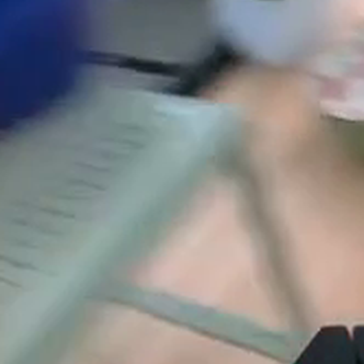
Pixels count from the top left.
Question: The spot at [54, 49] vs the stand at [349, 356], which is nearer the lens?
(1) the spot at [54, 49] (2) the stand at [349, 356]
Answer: 2

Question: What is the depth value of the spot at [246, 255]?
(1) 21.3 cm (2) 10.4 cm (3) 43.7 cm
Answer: 3

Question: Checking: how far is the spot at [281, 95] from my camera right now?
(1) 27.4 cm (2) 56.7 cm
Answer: 2

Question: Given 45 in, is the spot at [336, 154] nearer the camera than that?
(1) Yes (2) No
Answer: 1

